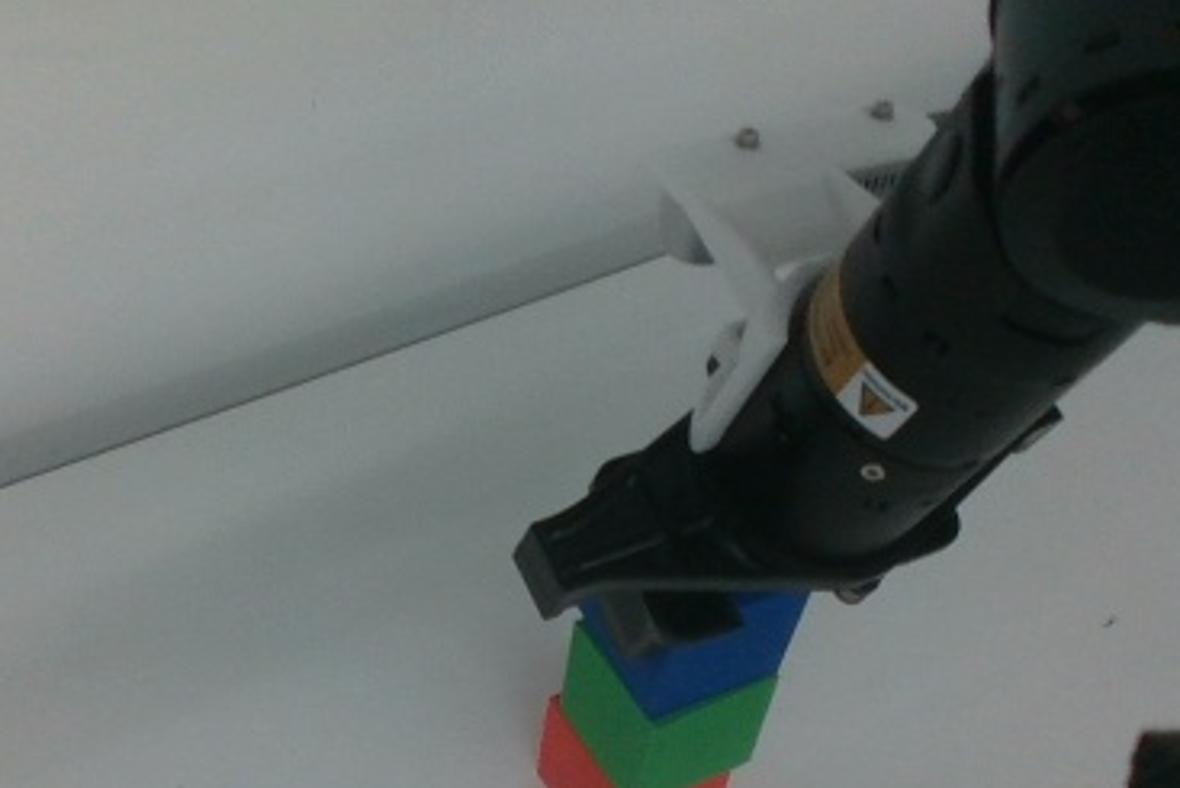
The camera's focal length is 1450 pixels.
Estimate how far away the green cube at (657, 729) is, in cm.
49.6
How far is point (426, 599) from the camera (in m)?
0.61
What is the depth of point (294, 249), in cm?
70.6
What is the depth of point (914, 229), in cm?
28.2
